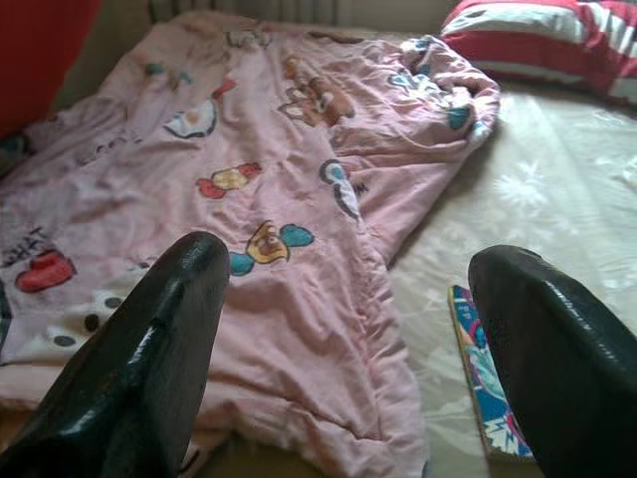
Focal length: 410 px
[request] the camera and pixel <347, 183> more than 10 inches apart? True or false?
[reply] True.
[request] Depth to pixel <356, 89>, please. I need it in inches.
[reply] About 37.6 inches.
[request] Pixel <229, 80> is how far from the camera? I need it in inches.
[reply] The depth is 34.6 inches.
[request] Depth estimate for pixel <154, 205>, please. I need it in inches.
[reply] About 24.5 inches from the camera.
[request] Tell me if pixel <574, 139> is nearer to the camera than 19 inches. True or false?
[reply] False.
